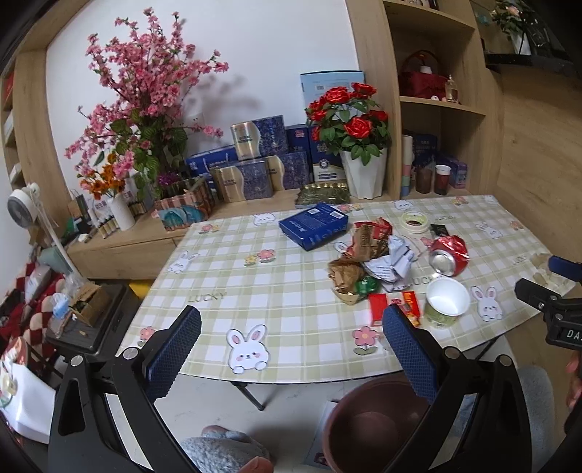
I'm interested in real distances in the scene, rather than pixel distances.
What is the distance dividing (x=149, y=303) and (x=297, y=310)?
36.9cm

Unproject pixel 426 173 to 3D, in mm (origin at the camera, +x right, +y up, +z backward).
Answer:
(549, 276, -748)

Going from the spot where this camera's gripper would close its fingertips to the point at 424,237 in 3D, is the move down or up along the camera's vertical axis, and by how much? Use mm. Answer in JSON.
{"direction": "up", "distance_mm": 47}

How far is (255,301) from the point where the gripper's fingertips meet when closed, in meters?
0.328

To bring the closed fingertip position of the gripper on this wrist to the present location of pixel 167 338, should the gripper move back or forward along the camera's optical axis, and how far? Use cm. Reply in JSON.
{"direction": "back", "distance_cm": 5.3}

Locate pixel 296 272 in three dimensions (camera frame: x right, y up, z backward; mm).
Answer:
(16, -68, -493)

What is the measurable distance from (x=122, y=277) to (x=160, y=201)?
64.8cm

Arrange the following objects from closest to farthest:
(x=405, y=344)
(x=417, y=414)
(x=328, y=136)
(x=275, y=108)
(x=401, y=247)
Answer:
(x=405, y=344), (x=401, y=247), (x=417, y=414), (x=328, y=136), (x=275, y=108)

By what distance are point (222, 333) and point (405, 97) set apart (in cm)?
81.0

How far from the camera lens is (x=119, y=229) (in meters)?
1.014

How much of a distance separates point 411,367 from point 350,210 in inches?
25.49

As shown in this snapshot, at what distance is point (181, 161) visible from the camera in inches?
37.34

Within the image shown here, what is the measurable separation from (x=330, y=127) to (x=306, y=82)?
1.089 ft

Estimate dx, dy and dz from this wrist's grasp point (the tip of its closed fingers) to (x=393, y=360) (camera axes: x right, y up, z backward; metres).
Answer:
(0.162, -0.149, -0.158)

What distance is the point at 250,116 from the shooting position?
93.1cm

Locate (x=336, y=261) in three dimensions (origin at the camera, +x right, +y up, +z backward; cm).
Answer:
(8.9, -3.7, -41.8)

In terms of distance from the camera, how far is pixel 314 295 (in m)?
0.431

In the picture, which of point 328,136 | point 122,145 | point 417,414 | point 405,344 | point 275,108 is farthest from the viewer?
point 275,108

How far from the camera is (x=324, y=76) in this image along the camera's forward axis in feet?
2.417

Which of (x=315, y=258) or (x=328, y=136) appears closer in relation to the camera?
(x=315, y=258)

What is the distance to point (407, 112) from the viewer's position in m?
0.830

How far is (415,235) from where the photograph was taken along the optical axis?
53.0 centimetres

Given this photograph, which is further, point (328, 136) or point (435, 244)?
point (328, 136)

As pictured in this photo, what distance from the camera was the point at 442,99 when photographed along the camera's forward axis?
24.62 inches

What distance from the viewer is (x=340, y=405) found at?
35.8 cm

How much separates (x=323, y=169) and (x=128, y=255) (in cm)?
104.7

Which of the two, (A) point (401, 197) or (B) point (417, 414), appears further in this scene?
(A) point (401, 197)
